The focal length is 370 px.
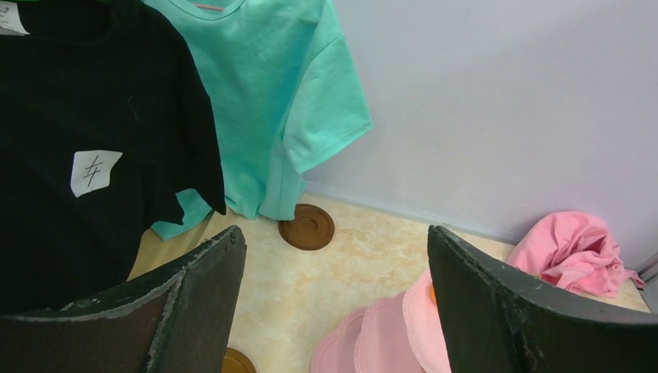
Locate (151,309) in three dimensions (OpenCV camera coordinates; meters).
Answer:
(-0.036, 0.025, 0.075)

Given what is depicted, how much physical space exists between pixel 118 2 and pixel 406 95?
47.8 cm

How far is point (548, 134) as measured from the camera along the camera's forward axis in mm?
675

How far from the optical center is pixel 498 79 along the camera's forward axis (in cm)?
62.4

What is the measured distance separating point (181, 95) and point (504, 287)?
1.383 feet

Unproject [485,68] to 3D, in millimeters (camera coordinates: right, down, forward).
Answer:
(266, -201, 616)

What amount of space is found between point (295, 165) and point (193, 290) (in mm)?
402

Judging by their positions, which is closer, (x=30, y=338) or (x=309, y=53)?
(x=30, y=338)

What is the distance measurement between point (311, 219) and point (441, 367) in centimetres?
42.0

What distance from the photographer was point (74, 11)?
0.991ft

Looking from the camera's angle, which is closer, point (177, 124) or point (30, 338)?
point (30, 338)

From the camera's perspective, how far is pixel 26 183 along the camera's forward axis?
12.61 inches

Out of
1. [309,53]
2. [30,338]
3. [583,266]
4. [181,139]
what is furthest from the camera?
[583,266]

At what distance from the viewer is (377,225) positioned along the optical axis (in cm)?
76.2

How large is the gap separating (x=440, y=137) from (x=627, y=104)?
1.046 ft

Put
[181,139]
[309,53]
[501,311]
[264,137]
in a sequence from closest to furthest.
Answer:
[501,311]
[309,53]
[181,139]
[264,137]

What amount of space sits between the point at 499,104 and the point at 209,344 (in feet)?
2.201

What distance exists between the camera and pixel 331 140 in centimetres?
48.1

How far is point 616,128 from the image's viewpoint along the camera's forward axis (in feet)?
2.128

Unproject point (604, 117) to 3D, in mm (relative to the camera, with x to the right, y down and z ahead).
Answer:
(494, -124, 640)

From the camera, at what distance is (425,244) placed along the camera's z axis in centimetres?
75.2

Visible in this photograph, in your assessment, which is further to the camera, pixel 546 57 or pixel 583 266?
pixel 583 266

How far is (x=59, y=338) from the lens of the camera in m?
0.050
